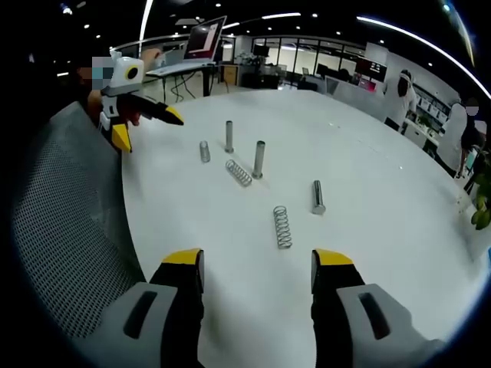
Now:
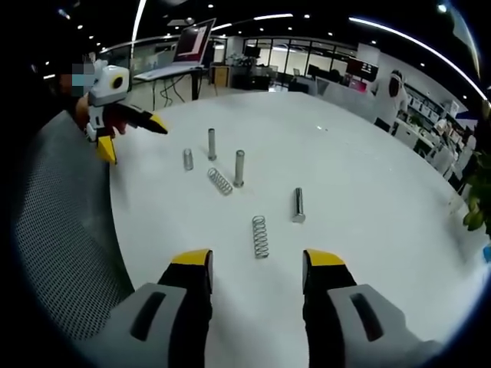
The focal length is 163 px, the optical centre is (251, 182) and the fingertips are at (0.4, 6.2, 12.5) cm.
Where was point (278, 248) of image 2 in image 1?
[300, 239]
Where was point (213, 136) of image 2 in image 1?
[231, 128]
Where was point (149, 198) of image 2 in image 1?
[165, 189]
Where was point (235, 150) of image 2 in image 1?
[255, 141]
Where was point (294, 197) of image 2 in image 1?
[313, 189]
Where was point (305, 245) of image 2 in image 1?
[319, 243]
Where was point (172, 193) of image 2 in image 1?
[189, 184]
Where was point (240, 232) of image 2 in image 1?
[260, 223]
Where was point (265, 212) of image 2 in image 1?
[285, 203]
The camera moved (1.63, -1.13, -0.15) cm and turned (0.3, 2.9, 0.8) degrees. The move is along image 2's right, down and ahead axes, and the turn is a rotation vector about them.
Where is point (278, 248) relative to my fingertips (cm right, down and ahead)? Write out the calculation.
Same point in image 1: (300, 239)
Lens distortion: too large to triangulate
Depth ≈ 17.8 cm
Right of the camera ≈ 3.2 cm
Down from the camera ≈ 7.7 cm
Offset = (right, down, depth) - fingertips = (3.2, 7.7, 17.8) - (0.4, 6.2, 12.5) = (2.8, 1.5, 5.3) cm
Would closing now pinch that exact spot? no
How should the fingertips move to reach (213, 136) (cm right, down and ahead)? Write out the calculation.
Same point in image 1: (231, 128)
Lens distortion: small
Corrected for the turn = (231, 128) rotated by (-0.3, -2.9, -0.8) degrees = (222, 129)
Shift in x = 222 - 213 = 9 px, too small to triangulate
Depth ≈ 26.5 cm
Right of the camera ≈ -6.5 cm
Down from the camera ≈ -7.9 cm
Offset = (right, down, depth) - fingertips = (-6.5, -7.9, 26.5) - (0.4, 6.2, 12.5) = (-6.9, -14.1, 14.0) cm
Would closing now pinch that exact spot? no
